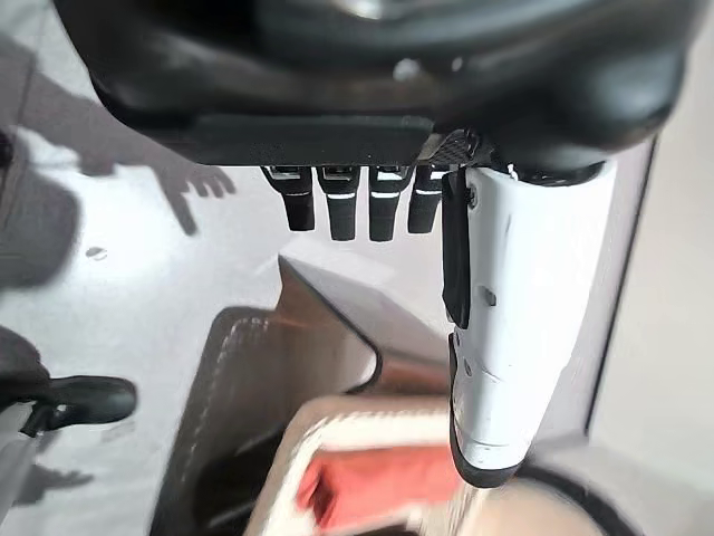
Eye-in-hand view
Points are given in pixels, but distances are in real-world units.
Could you work out the distance between the spot at pixel (x=49, y=246) and the spot at pixel (x=58, y=459)? 29.5 cm
Depth check: which is nearer the camera, the spot at pixel (x=319, y=513) or the spot at pixel (x=311, y=241)? The spot at pixel (x=319, y=513)
If I'm looking through this camera, how far away is the spot at pixel (x=95, y=343)? 50.3 cm
Let me know the depth of the spot at pixel (x=58, y=459). 49.5 cm
